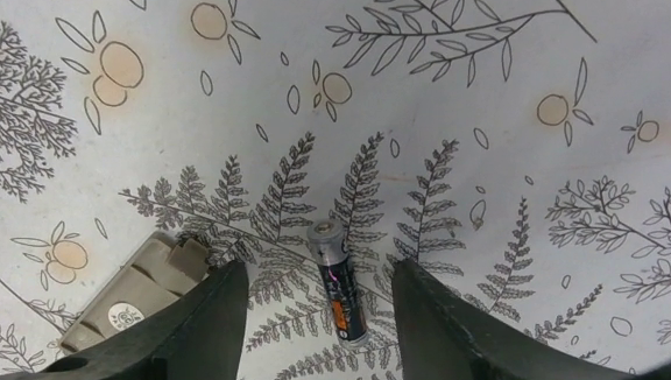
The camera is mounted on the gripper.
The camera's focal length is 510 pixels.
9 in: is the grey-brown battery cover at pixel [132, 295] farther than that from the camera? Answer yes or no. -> No.
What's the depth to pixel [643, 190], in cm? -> 14.3 cm.
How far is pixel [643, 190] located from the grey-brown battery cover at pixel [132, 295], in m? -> 0.152 m.
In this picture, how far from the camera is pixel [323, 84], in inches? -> 4.9 in.
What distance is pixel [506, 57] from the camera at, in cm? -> 12.5 cm.
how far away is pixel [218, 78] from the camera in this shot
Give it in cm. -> 12.4 cm.
